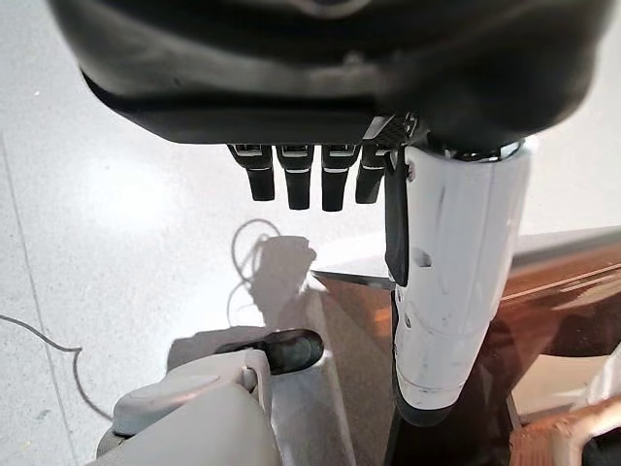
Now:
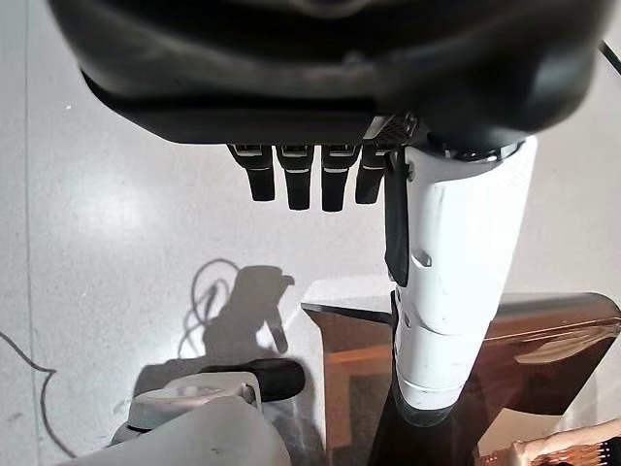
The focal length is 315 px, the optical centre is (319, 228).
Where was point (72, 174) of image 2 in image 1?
[54, 165]
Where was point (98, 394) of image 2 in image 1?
[119, 383]
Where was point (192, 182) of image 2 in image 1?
[180, 157]
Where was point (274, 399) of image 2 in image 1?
[294, 370]
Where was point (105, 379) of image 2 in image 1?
[123, 368]
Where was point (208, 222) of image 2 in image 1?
[203, 199]
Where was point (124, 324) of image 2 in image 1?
[133, 313]
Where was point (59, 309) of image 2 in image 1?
[66, 305]
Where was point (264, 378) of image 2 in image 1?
[281, 351]
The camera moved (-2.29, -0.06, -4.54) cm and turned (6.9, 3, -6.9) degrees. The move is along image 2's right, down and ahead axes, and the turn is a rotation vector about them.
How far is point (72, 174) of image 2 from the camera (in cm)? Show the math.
Same point in image 1: (54, 165)
Lens distortion: small
Without the rotation = (54, 165) rotated by (-6.9, -3, 6.9) degrees = (39, 169)
Shift in x = 39 - 72 = -33 px
Pixels from centre = 39 - 319 = -280 px
Depth = (focal length × move right - pixels from centre × move ahead) / shift = (315 × (-2.29) - (-280) × (-4.54)) / (-33) = (-721.35 - 1271.2) / (-33) = -1992.55 / (-33) = 60.4 cm
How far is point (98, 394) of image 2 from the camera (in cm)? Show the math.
Same point in image 1: (119, 383)
Lens distortion: small
Without the rotation = (119, 383) rotated by (-6.9, -3, 6.9) degrees = (59, 411)
Shift in x = 59 - 98 = -39 px
Pixels from centre = 59 - 319 = -260 px
Depth = (focal length × move right - pixels from centre × move ahead) / shift = (315 × (-2.29) - (-260) × (-4.54)) / (-39) = (-721.35 - 1180.4) / (-39) = -1901.75 / (-39) = 48.8 cm
